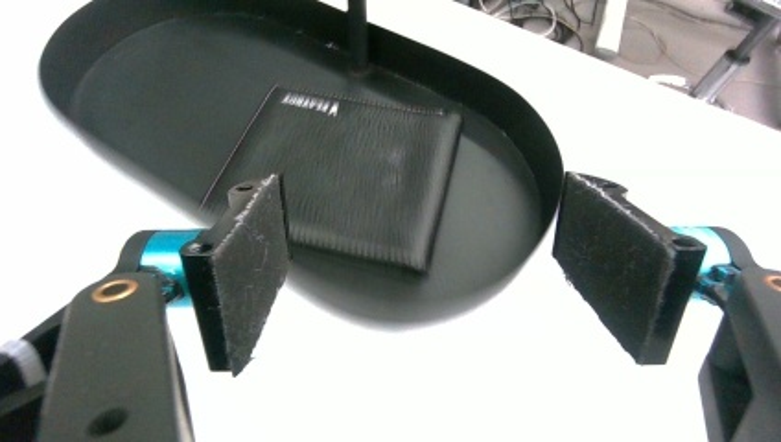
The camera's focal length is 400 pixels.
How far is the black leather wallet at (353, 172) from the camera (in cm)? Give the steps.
True span ≈ 11.2 cm
Edges: (236, 146), (445, 193)
Apparent span = √((445 - 236)² + (193 - 146)²) = 214 px
Distance = focal length · true span / apparent span = 400 · 11.2 / 214 = 20.9 cm
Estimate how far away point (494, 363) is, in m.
0.17
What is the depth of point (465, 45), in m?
0.31
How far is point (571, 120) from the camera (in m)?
0.25
